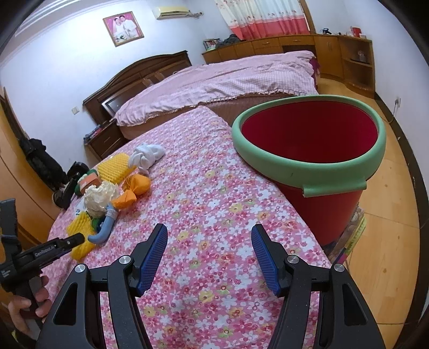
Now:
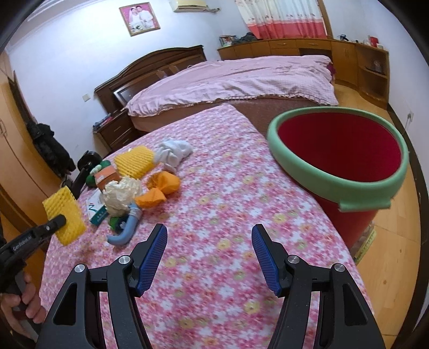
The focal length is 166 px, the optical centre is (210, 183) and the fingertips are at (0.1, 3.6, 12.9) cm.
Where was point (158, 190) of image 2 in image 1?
[130, 191]
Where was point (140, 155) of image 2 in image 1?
[119, 161]
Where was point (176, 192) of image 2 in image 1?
[147, 192]
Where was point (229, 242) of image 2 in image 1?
[187, 233]
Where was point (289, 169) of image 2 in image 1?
[248, 159]
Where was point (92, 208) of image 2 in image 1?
[78, 213]
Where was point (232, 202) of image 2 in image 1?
[193, 196]
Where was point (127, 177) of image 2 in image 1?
[105, 182]
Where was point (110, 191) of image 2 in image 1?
[89, 194]
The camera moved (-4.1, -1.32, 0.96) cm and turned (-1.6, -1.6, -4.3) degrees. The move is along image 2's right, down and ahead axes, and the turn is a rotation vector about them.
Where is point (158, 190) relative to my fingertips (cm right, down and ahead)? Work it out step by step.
Match in image 1: (130, 191)
Lens distortion: too large to triangulate
Depth by eye ≈ 22.0 cm
Right of the camera ≈ -7.2 cm
Down from the camera ≈ 0.9 cm
From the fingertips = (right, down, depth) - fingertips = (-7.2, 0.9, 22.0) - (0.1, 3.6, 12.9) = (-7.3, -2.7, 9.1) cm
If I closed now, would that point be between the fingertips? no
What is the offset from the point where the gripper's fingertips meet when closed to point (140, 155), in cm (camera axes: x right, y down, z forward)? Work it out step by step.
Match in image 1: (119, 161)
Lens distortion: too large to triangulate
Depth by eye ≈ 31.4 cm
Right of the camera ≈ -14.4 cm
Down from the camera ≈ -5.9 cm
From the fingertips = (right, down, depth) - fingertips = (-14.4, -5.9, 31.4) - (0.1, 3.6, 12.9) = (-14.5, -9.5, 18.5) cm
If I closed now, would that point be between the fingertips? no
